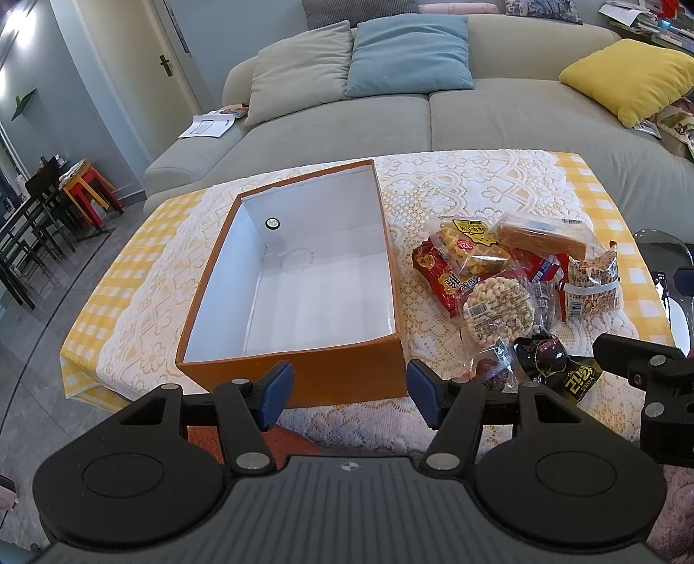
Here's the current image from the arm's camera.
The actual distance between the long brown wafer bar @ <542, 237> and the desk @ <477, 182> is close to 24.4 cm.
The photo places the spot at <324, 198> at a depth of 47.1 cm.
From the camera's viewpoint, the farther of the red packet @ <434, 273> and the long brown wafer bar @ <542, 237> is the red packet.
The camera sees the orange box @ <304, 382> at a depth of 28.7 cm.
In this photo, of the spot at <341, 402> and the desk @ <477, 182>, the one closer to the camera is the spot at <341, 402>.
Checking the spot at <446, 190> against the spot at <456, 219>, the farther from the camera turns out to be the spot at <446, 190>.
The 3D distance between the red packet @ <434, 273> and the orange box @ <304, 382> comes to 20.1 cm.
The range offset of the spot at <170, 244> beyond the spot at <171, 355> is 23.1 cm.
